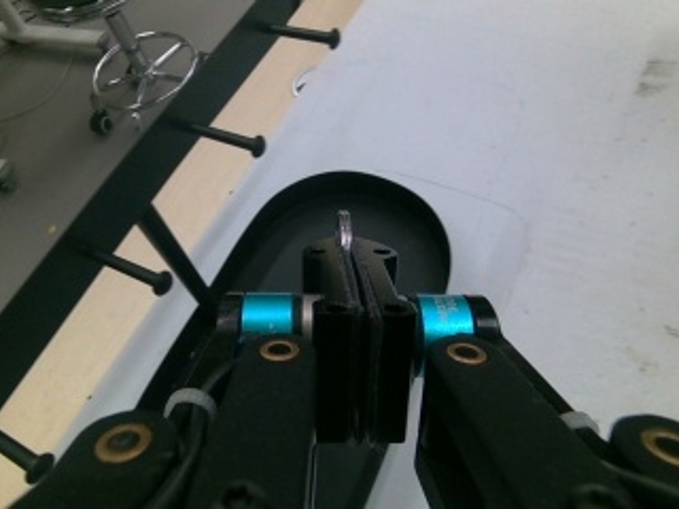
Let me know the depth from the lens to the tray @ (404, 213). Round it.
It's 14 in away.
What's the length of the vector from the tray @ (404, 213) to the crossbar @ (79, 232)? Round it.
10 in or so.
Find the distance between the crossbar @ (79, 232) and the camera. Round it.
Around 6 in.
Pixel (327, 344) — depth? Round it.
Estimated at 3 in.
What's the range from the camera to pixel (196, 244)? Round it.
Depth: 15 in.
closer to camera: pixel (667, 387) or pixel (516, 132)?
That would be pixel (667, 387).
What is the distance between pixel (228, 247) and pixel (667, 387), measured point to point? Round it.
It comes to 12 in.
